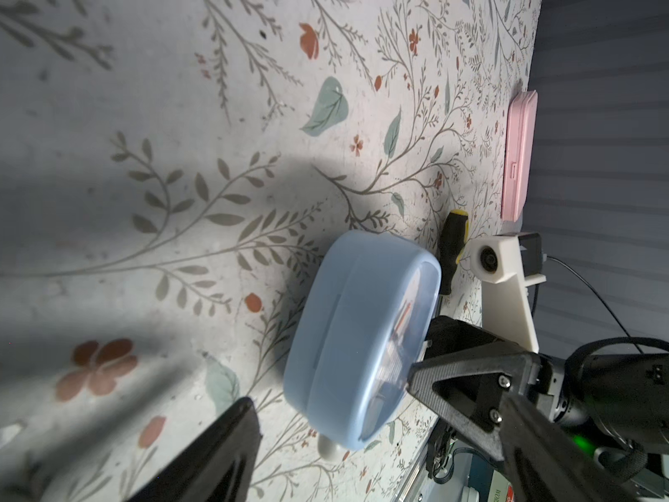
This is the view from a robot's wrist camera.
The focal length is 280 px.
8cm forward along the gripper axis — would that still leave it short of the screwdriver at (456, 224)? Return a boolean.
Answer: true
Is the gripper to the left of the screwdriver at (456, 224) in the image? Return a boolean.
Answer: true
